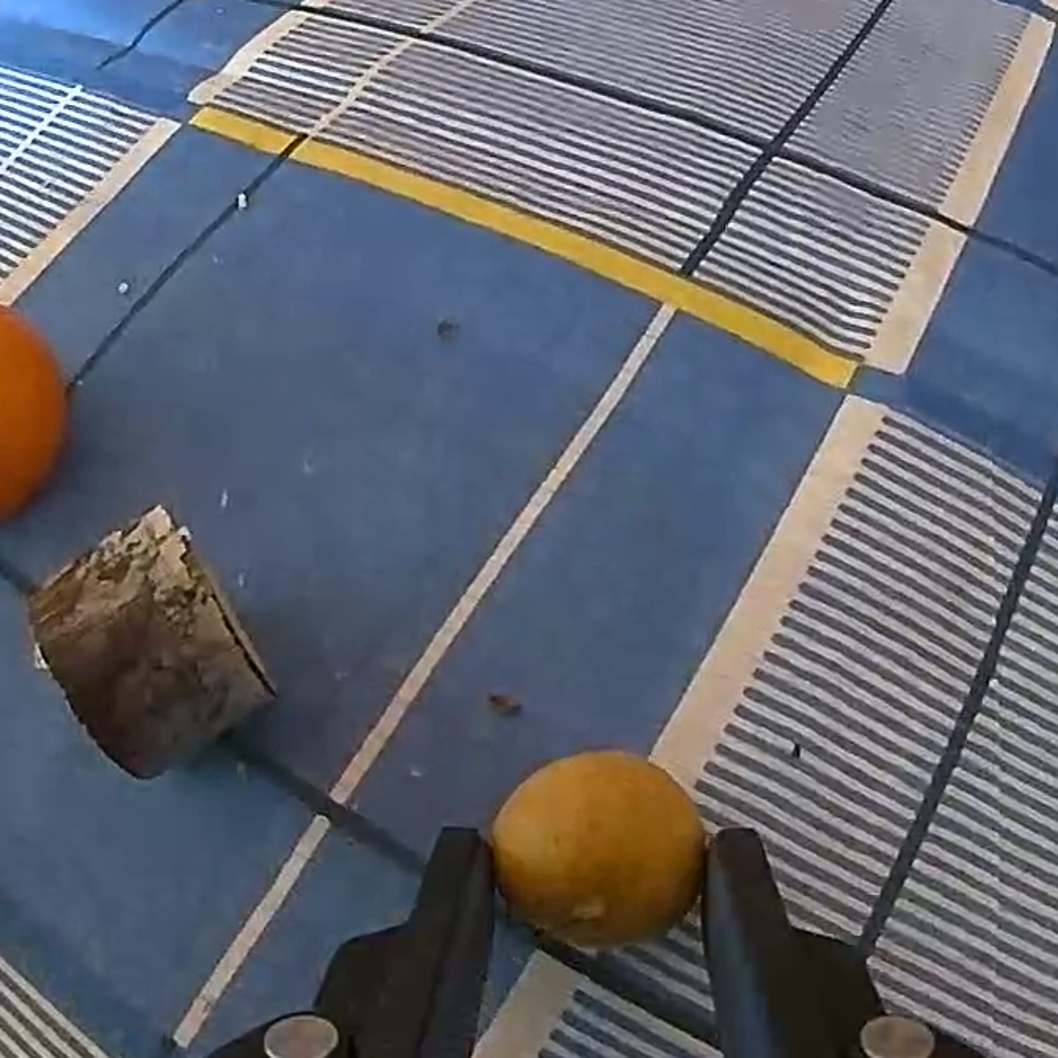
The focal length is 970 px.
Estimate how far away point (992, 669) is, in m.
0.146
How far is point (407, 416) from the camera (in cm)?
16.4
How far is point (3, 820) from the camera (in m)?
0.134
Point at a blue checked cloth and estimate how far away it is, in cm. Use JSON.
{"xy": [928, 445], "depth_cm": 16.1}
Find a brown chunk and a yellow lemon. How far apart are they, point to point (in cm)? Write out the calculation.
Brown chunk: pixel (149, 661), depth ≈ 11.7 cm
Yellow lemon: pixel (600, 843), depth ≈ 11.2 cm
Gap across the image ≈ 6.2 cm
Depth gap = 11.7 − 11.2 = 0.5 cm
Total distance = √(gap across the image² + depth gap²) = √(6.2² + 0.5²) = 6.2 cm
